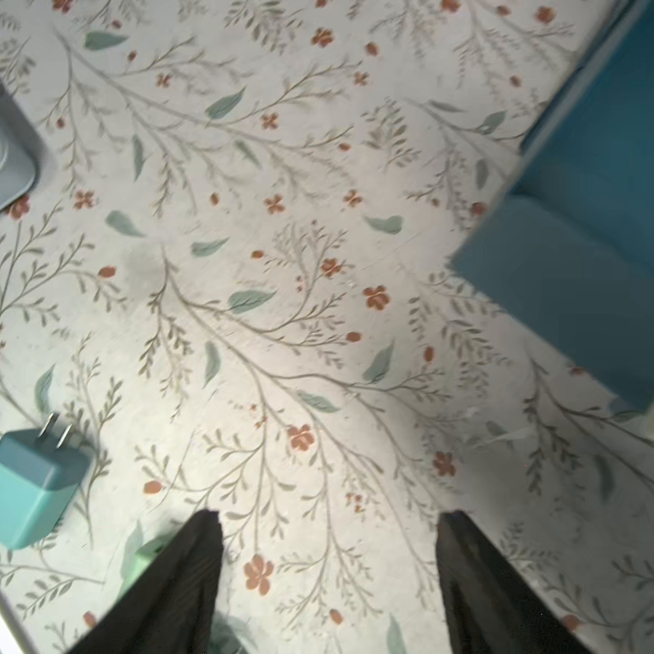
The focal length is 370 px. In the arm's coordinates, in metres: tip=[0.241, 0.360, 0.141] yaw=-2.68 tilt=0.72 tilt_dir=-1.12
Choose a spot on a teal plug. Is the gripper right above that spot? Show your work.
Teal plug: at (35, 471)
Where the gripper would land: (338, 472)
Offset right in the image ≈ -0.160 m
Offset up in the image ≈ 0.002 m
Image right, in the arm's axes = (cos(yaw), sin(yaw)) = (cos(-2.68), sin(-2.68)) = (-0.895, -0.445)
Image up, in the arm's axes = (-sin(yaw), cos(yaw)) = (0.445, -0.895)
Move = offset right * image right + offset up * image up = -0.160 * (-0.895, -0.445) + 0.002 * (0.445, -0.895) = (0.144, 0.069) m
Target = tip + move = (0.241, 0.360) + (0.144, 0.069) = (0.385, 0.429) m
Distance to move = sqrt(0.144^2 + 0.069^2) = 0.160 m
Lined up (within 0.02 m)? 0.160 >= 0.02, so no
